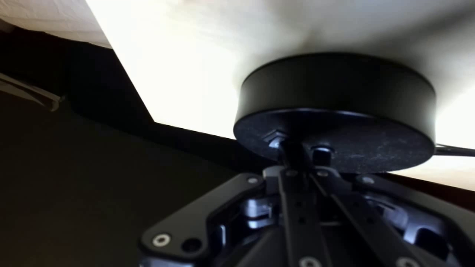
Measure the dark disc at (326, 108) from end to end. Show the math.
Real size ≈ 10.1 cm
Edge pixels: (240, 93), (434, 128)
Apparent size = sqrt((434 - 240)^2 + (128 - 93)^2) = 197 px
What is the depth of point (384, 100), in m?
0.122
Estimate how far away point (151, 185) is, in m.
2.127
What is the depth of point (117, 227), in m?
1.936
